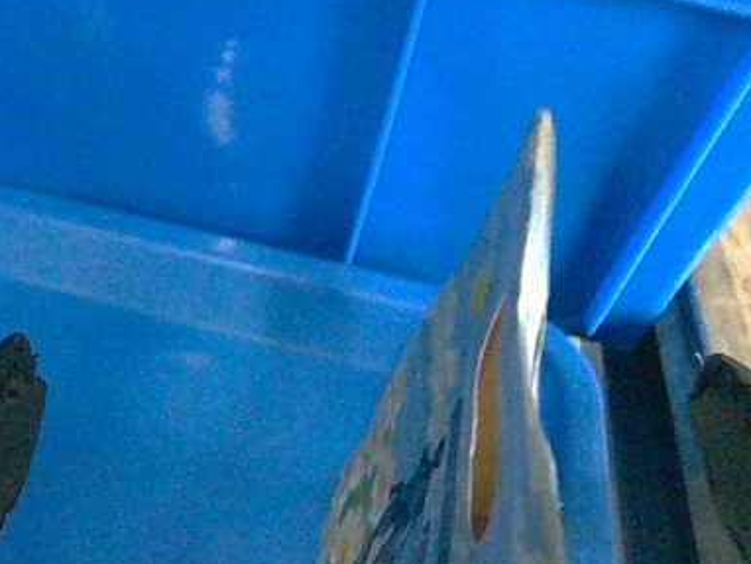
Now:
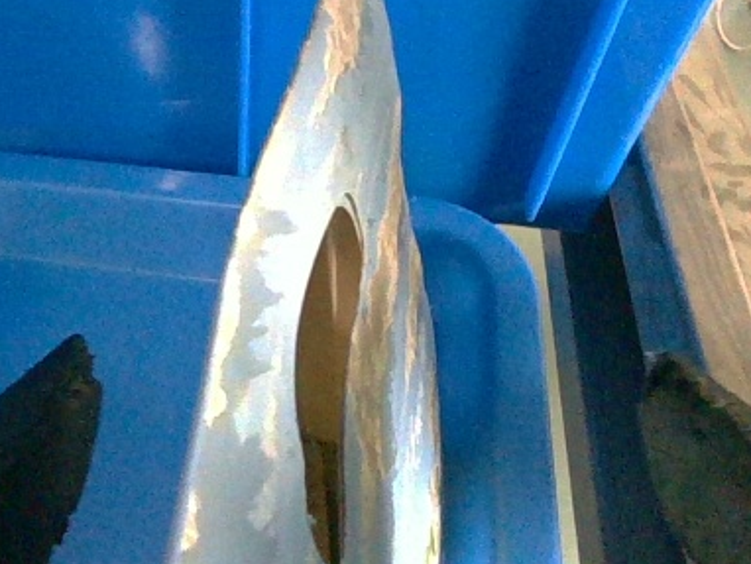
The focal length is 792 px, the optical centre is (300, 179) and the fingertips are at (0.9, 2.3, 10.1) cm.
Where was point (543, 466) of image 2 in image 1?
[604, 536]
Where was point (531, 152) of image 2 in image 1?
[600, 277]
